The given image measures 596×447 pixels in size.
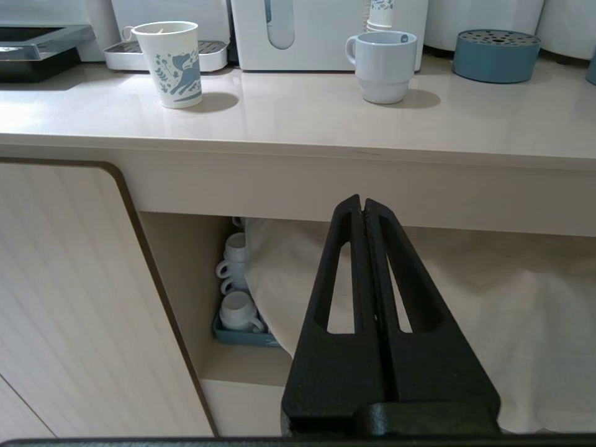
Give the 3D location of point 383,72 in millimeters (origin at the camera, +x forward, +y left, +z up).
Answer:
(490, -106, 186)

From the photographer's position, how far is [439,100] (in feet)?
1.72

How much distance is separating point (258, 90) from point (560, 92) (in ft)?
1.39

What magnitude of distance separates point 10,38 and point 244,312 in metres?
0.58

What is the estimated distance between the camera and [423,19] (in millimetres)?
577

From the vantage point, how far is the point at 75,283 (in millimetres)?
628

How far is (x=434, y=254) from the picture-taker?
69.4 cm

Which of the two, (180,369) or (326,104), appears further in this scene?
(180,369)

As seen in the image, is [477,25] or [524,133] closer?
[524,133]

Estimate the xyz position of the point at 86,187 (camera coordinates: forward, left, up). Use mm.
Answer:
(508, 255, 44)

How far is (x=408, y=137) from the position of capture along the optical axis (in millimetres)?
439

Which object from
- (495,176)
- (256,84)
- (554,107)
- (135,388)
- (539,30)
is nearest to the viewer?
(495,176)

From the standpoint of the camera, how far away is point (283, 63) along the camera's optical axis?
63.1 cm

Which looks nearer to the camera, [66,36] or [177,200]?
[177,200]

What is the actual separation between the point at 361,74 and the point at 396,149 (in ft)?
0.48

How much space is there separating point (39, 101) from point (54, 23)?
0.19m

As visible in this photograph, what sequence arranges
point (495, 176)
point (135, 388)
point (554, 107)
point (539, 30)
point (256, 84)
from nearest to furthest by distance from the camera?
point (495, 176) < point (554, 107) < point (256, 84) < point (539, 30) < point (135, 388)

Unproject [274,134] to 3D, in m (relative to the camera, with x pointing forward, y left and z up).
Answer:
(0.457, 0.025, 0.100)

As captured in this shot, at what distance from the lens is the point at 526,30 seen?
25.18 inches

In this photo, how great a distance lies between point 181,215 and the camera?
0.67 m

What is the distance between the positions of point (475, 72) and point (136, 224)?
52.5cm

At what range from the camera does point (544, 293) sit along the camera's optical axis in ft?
2.11

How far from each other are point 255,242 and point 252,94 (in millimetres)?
316
